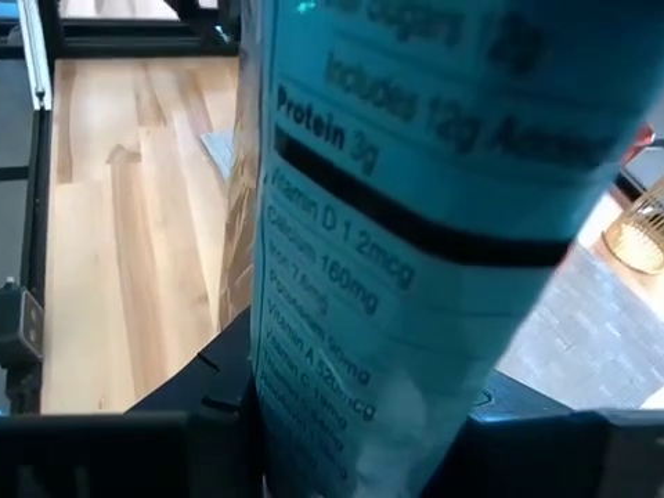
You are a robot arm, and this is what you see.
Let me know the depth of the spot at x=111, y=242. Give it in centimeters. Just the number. 41.8
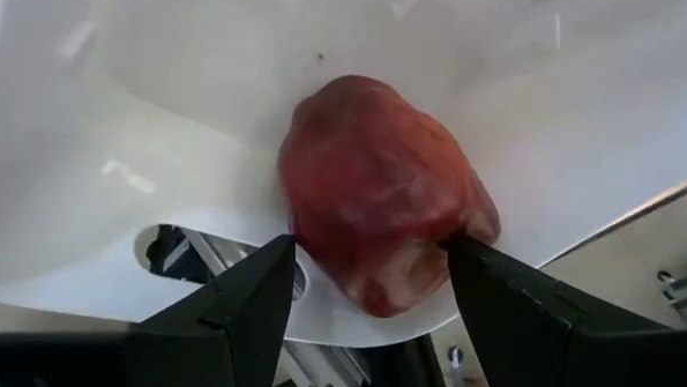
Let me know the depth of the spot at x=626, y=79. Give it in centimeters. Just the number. 11.3
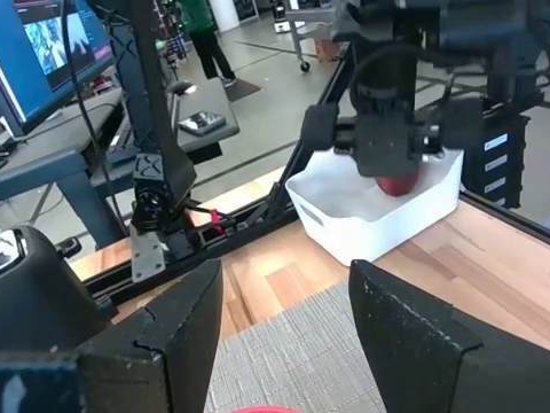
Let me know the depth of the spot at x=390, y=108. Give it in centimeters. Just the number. 36.4
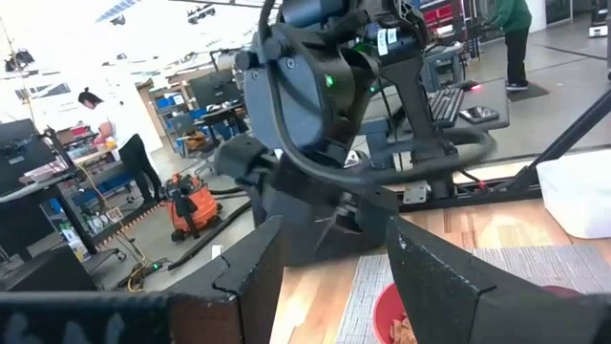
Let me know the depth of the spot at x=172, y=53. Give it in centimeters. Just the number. 479.0
